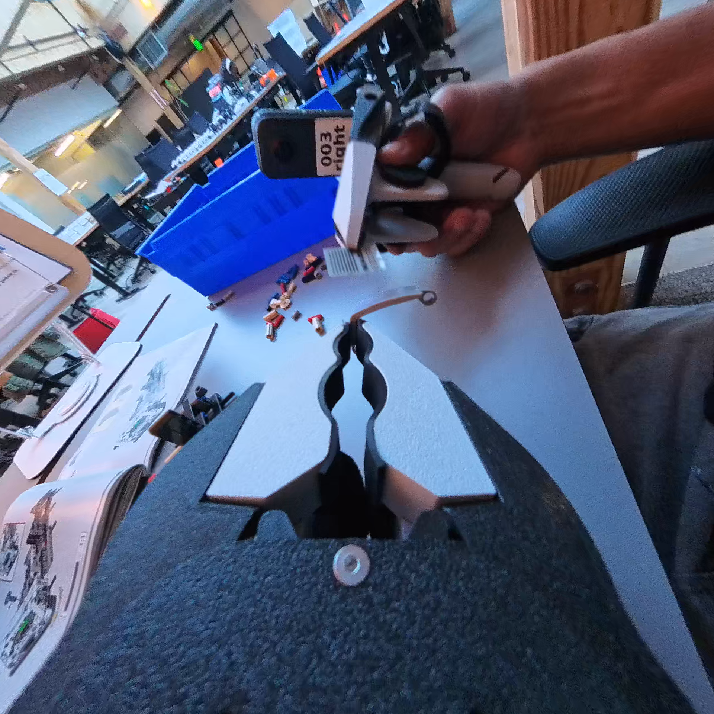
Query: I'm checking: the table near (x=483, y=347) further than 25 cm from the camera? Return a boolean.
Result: false
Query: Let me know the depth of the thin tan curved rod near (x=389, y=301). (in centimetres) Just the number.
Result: 13.6
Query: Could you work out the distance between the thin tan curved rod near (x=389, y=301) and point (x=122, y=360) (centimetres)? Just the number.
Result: 53.3
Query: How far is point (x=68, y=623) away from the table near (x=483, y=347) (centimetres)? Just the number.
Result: 34.7
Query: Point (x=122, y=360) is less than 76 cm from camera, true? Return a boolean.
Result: true
